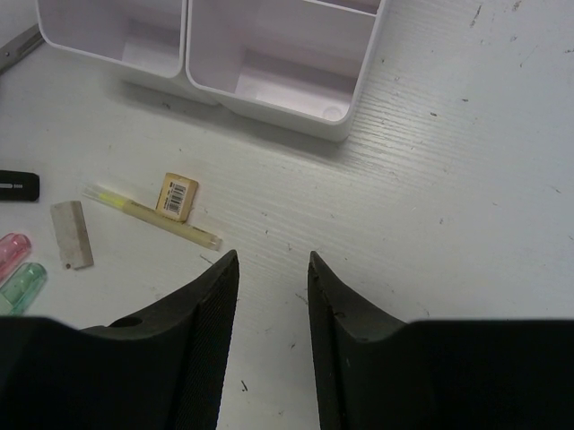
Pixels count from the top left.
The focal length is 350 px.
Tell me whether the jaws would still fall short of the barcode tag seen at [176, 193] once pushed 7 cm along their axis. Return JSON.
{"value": true}
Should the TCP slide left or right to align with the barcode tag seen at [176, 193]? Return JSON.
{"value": "left"}
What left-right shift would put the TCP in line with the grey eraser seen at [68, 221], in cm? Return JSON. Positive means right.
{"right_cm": -17.1}
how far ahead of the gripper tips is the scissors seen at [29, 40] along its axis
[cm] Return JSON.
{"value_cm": 21.3}
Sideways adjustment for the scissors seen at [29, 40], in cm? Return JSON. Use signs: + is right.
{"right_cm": -20.8}
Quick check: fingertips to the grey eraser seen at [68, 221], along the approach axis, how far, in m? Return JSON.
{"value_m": 0.094}
